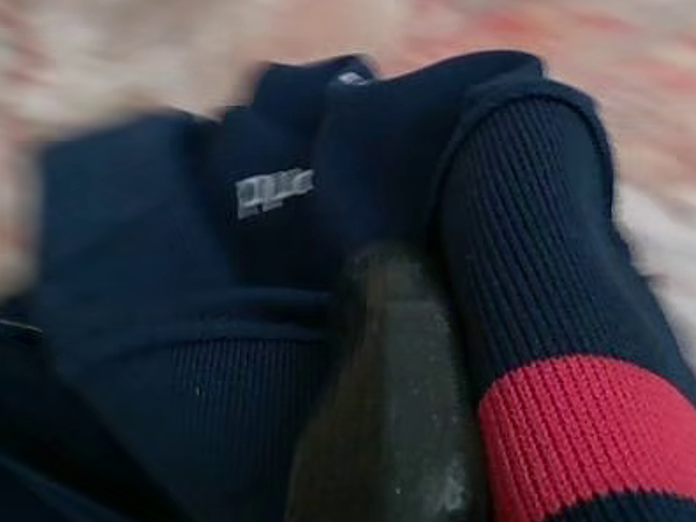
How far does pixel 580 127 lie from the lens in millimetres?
95

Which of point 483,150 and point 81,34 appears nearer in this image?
point 483,150

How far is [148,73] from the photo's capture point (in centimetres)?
33.5

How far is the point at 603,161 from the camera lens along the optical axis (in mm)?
95

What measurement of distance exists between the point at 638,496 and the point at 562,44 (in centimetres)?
31.0

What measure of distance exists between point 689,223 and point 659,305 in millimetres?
192

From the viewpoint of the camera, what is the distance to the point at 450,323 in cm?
7.4

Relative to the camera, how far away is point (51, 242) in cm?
18.2

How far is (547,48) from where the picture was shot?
330mm

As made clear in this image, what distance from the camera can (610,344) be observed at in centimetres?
6.5

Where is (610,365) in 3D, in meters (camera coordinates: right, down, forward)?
(0.024, 0.009, 0.063)

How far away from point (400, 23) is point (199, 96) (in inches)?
4.25

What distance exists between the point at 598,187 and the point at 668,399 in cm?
3.5

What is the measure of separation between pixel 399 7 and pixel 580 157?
0.297m

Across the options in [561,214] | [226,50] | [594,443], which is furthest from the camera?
[226,50]

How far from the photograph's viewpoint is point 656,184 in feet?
0.857

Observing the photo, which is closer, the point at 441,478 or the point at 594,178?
the point at 441,478

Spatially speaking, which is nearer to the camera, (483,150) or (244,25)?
(483,150)

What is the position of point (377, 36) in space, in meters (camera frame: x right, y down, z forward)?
(0.015, -0.110, 0.345)

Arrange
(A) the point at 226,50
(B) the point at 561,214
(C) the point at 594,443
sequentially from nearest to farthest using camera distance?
1. (C) the point at 594,443
2. (B) the point at 561,214
3. (A) the point at 226,50

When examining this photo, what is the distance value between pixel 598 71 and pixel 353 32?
119 mm

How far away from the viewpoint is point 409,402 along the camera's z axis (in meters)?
0.063

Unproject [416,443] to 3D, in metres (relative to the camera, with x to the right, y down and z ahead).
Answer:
(0.006, 0.015, 0.061)
